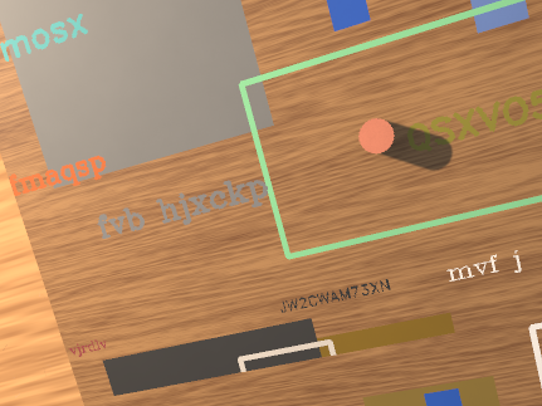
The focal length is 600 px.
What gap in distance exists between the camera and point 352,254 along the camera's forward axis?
0.392 meters

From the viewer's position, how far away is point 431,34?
366mm

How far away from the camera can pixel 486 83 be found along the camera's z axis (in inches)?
14.31

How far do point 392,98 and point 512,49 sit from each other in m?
0.073

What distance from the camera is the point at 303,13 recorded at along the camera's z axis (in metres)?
0.378

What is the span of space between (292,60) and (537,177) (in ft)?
0.546

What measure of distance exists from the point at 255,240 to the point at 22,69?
0.201 metres

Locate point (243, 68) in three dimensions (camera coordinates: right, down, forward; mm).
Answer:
(-18, -86, 390)

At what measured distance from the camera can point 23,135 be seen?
0.425 meters

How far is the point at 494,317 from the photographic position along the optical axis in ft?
1.246

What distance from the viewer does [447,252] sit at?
380mm

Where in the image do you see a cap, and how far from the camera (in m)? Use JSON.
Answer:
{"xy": [376, 136], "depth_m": 0.359}

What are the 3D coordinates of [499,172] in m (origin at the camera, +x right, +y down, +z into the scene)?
(0.140, -0.018, 0.368)

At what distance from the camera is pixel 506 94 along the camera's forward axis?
0.362 meters
